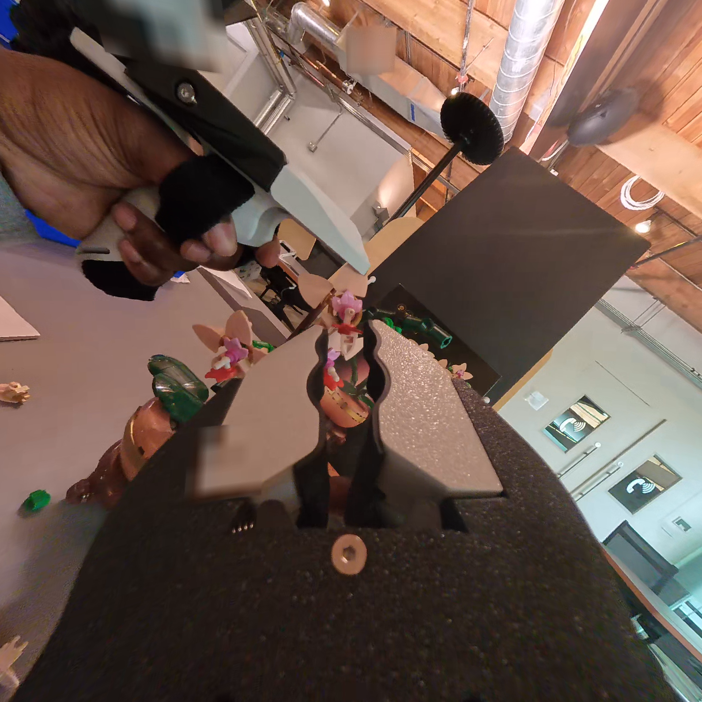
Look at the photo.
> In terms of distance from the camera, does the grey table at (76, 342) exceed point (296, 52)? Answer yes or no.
No.
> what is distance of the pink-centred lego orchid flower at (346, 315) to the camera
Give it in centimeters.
14.6 cm.
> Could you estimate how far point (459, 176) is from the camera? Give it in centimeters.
453.8 cm.
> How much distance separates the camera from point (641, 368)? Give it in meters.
3.973 m.
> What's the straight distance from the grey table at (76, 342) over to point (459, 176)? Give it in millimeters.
5394 mm.
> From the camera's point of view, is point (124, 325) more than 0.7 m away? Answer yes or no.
No.
